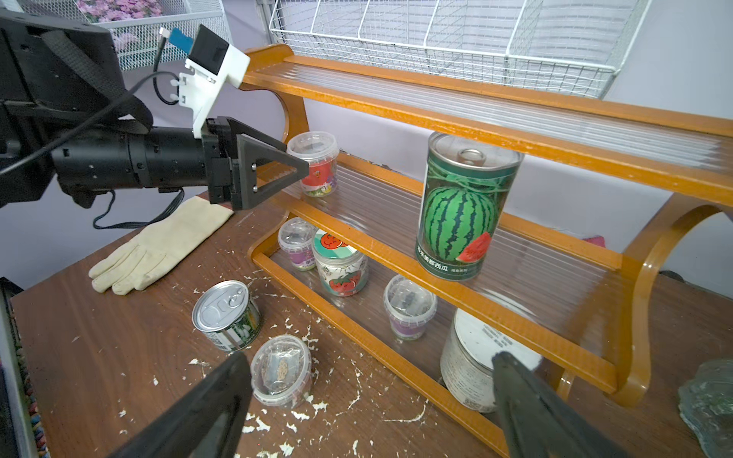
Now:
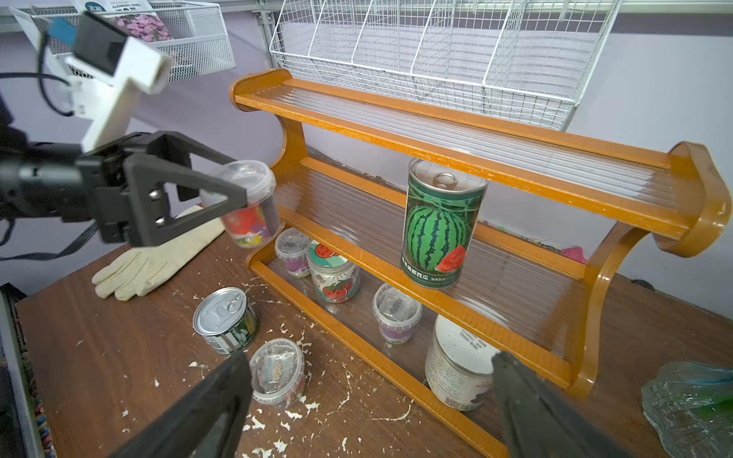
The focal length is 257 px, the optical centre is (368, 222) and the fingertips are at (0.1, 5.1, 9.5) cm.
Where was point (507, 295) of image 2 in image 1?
[534, 287]
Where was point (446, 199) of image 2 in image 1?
[474, 178]
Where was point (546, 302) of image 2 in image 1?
[578, 295]
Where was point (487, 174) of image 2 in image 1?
[525, 147]
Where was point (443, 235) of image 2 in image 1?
[467, 220]
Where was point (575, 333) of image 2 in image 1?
[616, 329]
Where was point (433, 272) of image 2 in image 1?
[453, 263]
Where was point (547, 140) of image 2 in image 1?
[589, 110]
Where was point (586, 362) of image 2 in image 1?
[636, 364]
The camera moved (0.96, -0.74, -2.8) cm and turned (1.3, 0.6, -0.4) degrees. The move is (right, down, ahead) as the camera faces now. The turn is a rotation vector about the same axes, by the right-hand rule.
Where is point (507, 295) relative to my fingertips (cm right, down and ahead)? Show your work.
Same point in image 1: (534, 287)
Lens distortion: small
Without the rotation = (534, 287) rotated by (-1.3, -0.6, 0.4) degrees = (531, 294)
Disparity in x = 531 - 507 = 24 px
Pixels from centre = 531 - 368 = 163 px
Depth = (focal length * move right - pixels from centre * move ahead) / disparity = (257 * 0.96 - 163 * (-2.8)) / 24 = (246.72 - (-456.4)) / 24 = 703.12 / 24 = 29.3 cm
Right of the camera ≈ 15.8 cm
Down from the camera ≈ 7.7 cm
From the fingertips = (right, down, depth) - fingertips = (15.8, 7.7, 29.3) - (0.1, 5.1, 9.5) = (15.7, 2.6, 19.8) cm
Would closing now pinch that exact spot? no
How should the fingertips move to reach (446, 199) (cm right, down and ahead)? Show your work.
Same point in image 1: (474, 178)
Lens distortion: small
Without the rotation = (474, 178) rotated by (-1.3, -0.6, 0.4) degrees = (471, 185)
Disparity in x = 471 - 446 = 25 px
Pixels from centre = 471 - 368 = 103 px
Depth = (focal length * move right - pixels from centre * move ahead) / disparity = (257 * 0.96 - 103 * (-2.8)) / 25 = (246.72 - (-288.4)) / 25 = 535.12 / 25 = 21.4 cm
Right of the camera = (x - centre x) * depth / focal length = (446 - 368) * 21.4 / 257 = 6.5 cm
Down from the camera = (y - centre y) * depth / focal length = (199 - 222) * 21.4 / 257 = -1.9 cm
From the fingertips = (right, down, depth) - fingertips = (6.5, -1.9, 21.4) - (0.1, 5.1, 9.5) = (6.4, -7.0, 11.9) cm
Would closing now pinch that exact spot? no
